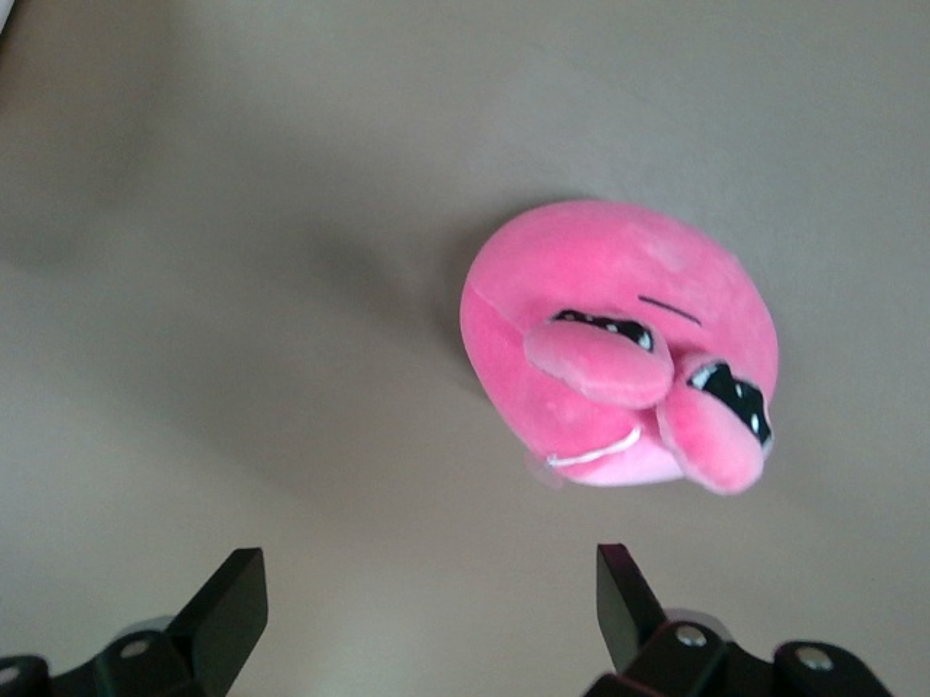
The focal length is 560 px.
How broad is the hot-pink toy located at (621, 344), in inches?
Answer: 6.9 inches
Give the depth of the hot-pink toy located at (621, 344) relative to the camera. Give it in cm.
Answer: 22.1 centimeters
